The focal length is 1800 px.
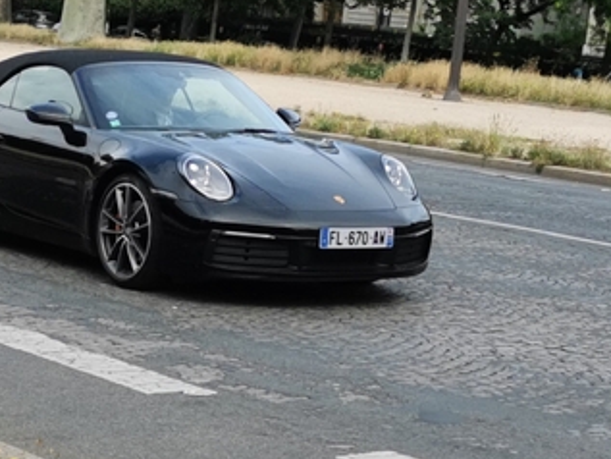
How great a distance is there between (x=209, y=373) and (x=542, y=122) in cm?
2364

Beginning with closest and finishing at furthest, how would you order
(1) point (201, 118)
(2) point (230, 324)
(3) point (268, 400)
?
(3) point (268, 400) → (2) point (230, 324) → (1) point (201, 118)

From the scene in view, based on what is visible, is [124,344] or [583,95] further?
[583,95]

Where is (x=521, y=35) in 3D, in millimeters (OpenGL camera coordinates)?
(8766, 7867, -73142)

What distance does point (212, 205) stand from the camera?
982cm

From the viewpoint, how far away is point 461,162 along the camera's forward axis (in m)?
23.2

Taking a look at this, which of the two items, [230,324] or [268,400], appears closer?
[268,400]

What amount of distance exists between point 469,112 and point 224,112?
2153 cm

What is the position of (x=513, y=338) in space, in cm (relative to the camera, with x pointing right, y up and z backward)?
(109, -57, -950)

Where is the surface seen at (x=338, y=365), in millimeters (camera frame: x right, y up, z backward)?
(153, -634, -8450)

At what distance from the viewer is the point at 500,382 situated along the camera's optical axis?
8307 mm

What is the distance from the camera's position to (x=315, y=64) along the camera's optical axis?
42.9 metres

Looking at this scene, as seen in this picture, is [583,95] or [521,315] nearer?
[521,315]

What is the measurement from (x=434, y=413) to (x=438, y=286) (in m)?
3.70

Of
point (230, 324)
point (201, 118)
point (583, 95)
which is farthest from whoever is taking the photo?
point (583, 95)

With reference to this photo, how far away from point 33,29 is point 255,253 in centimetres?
4525

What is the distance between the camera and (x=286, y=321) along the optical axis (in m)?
9.64

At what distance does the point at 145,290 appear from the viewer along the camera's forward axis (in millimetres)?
10163

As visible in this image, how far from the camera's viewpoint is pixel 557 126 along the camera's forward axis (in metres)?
30.3

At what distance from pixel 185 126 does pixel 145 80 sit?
54cm

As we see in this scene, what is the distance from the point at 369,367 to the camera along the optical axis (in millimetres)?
8454

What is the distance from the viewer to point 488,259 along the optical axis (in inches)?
501

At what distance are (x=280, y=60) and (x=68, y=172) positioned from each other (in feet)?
107
